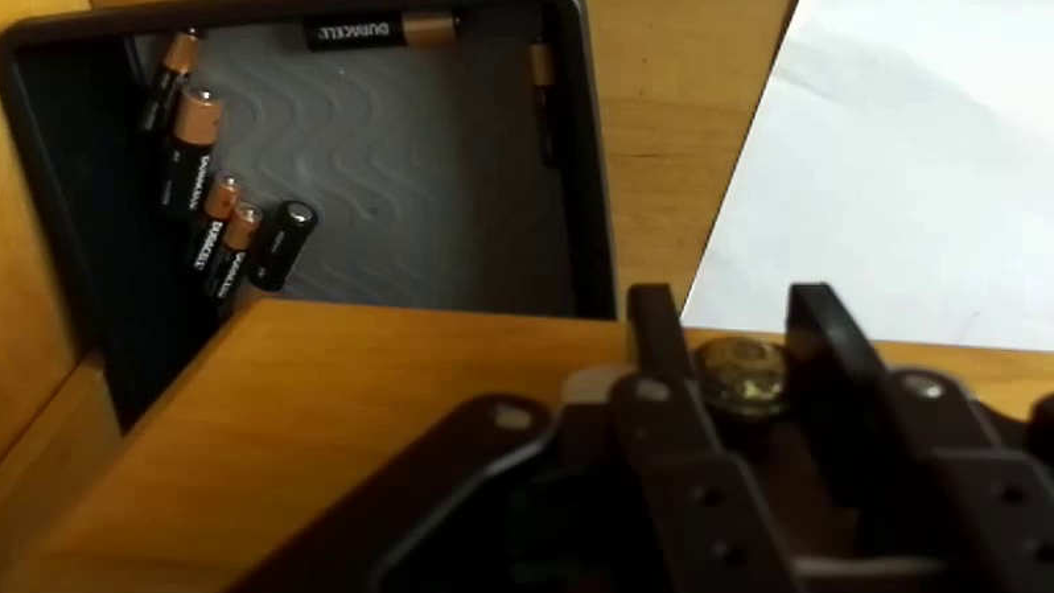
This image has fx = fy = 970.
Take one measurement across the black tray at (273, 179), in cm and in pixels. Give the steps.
True size ~ 17.7 cm
Edges: (42, 232), (597, 107)
Apparent size = sqrt((597 - 42)**2 + (232 - 107)**2) = 569 px
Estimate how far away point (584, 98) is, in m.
0.28
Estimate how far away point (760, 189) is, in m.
0.34
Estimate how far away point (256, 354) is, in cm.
19.0
